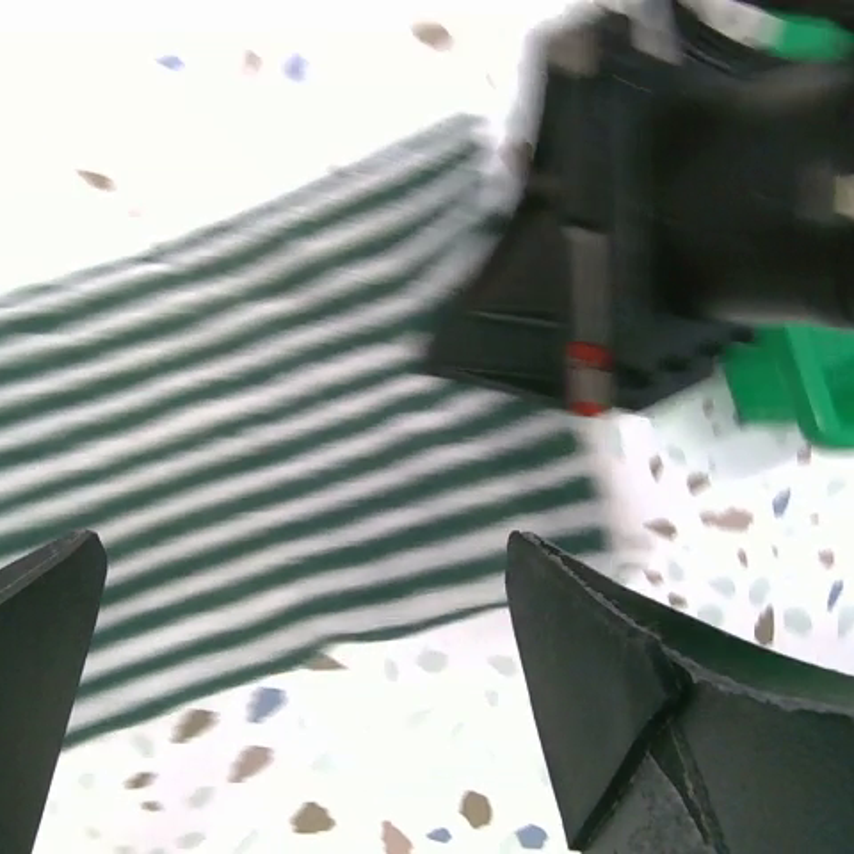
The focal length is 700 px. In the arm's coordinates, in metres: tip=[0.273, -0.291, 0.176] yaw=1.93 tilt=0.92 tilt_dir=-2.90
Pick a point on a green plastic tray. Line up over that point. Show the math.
Green plastic tray: pixel (822, 381)
Spot straight below the gripper: (256, 513)
Error right in the picture ~ 0.238 m
Error up in the picture ~ 0.058 m
Picture right, in the arm's axes = (cos(yaw), sin(yaw)) = (cos(1.93), sin(1.93)) = (-0.352, 0.936)
Picture up, in the arm's axes = (-sin(yaw), cos(yaw)) = (-0.936, -0.352)
Move = error right * picture right + error up * picture up = 0.238 * (-0.352, 0.936) + 0.058 * (-0.936, -0.352) = (-0.138, 0.202) m
Goal = tip + move = (0.273, -0.291) + (-0.138, 0.202) = (0.135, -0.089) m
Distance to move = sqrt((-0.138)**2 + 0.202**2) = 0.245 m
Lined up already (within 0.02 m)? 0.245 >= 0.02, so no
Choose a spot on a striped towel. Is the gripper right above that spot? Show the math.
Striped towel: pixel (210, 401)
Spot straight below the gripper: (256, 513)
Error right in the picture ~ -0.021 m
Error up in the picture ~ 0.050 m
Picture right, in the arm's axes = (cos(yaw), sin(yaw)) = (cos(1.93), sin(1.93)) = (-0.352, 0.936)
Picture up, in the arm's axes = (-sin(yaw), cos(yaw)) = (-0.936, -0.352)
Move = error right * picture right + error up * picture up = -0.021 * (-0.352, 0.936) + 0.050 * (-0.936, -0.352) = (-0.039, -0.037) m
Goal = tip + move = (0.273, -0.291) + (-0.039, -0.037) = (0.234, -0.328) m
Distance to move = sqrt((-0.039)**2 + (-0.037)**2) = 0.054 m
Lined up (within 0.02 m)? 0.054 >= 0.02, so no
